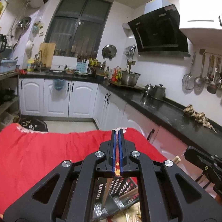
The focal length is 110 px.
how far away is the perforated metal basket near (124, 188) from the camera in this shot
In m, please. 0.226 m
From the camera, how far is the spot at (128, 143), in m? 0.093 m
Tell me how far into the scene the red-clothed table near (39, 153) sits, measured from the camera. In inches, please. 12.5 in
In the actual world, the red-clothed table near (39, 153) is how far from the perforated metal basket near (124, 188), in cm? 33.2 cm
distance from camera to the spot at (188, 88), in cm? 82.4 cm
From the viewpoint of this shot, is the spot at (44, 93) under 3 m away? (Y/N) Y
